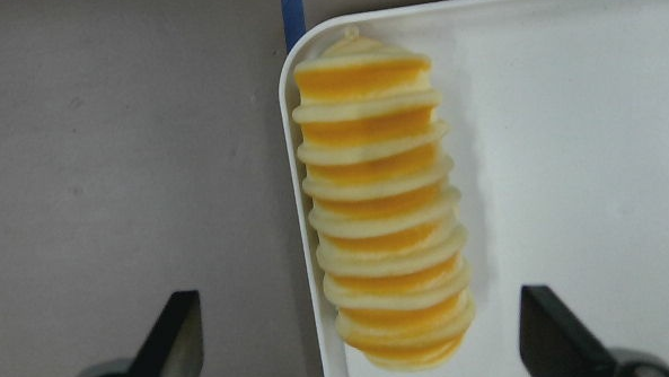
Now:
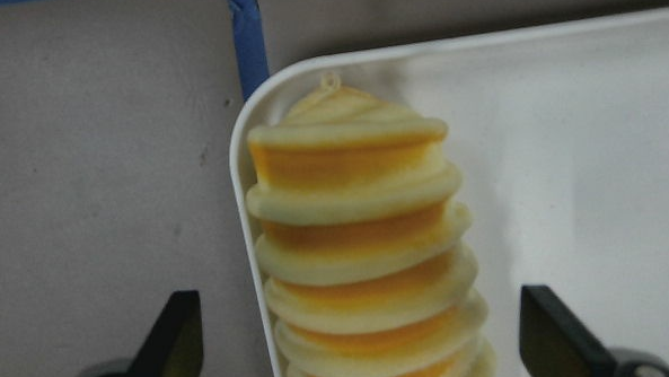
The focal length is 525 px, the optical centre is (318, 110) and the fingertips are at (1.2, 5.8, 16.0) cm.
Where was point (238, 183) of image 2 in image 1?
[285, 108]
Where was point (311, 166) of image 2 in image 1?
[342, 85]
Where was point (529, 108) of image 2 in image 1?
[488, 54]
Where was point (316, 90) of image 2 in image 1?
[341, 39]
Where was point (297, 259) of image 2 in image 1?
[330, 147]
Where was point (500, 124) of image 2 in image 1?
[468, 66]
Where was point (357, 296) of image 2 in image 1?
[371, 173]
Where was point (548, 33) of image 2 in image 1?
out of view
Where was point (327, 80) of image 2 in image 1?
[349, 32]
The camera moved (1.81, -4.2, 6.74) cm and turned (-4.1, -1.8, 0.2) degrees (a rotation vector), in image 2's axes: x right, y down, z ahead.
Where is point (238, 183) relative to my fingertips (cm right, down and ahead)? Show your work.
In image 1: (285, 108)
Lens distortion: small
Corrected for the turn = (285, 108) rotated by (4.1, 1.8, -0.2) degrees = (301, 70)
Disparity in y = 70 - 183 = -113 px
Pixels from centre = 70 - 110 = -40 px
Depth = (focal length × move down - pixels from centre × move ahead) / disparity = (525 × (-4.2) - (-40) × 6.74) / (-113) = (-2205 - (-269.6)) / (-113) = -1935.4 / (-113) = 17.1 cm
Right of the camera = (x - centre x) × depth / focal length = (238 - 318) × 17.1 / 525 = -2.6 cm
Down from the camera = (y - centre y) × depth / focal length = (183 - 110) × 17.1 / 525 = 2.4 cm
Offset = (right, down, depth) - fingertips = (-2.6, 2.4, 17.1) - (1.2, 5.8, 16.0) = (-3.8, -3.4, 1.1) cm
Between the fingers? no
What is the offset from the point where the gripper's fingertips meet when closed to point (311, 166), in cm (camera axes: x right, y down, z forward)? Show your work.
In image 1: (342, 85)
Lens distortion: small
Corrected for the turn = (342, 85) rotated by (4.1, 1.8, -0.2) degrees = (359, 47)
Disparity in y = 47 - 166 = -119 px
Pixels from centre = 47 - 110 = -63 px
Depth = (focal length × move down - pixels from centre × move ahead) / disparity = (525 × (-4.2) - (-63) × 6.74) / (-119) = (-2205 - (-424.62)) / (-119) = -1780.38 / (-119) = 15.0 cm
Right of the camera = (x - centre x) × depth / focal length = (311 - 318) × 15.0 / 525 = -0.2 cm
Down from the camera = (y - centre y) × depth / focal length = (166 - 110) × 15.0 / 525 = 1.6 cm
Offset = (right, down, depth) - fingertips = (-0.2, 1.6, 15.0) - (1.2, 5.8, 16.0) = (-1.4, -4.2, -1.0) cm
Between the fingers? no
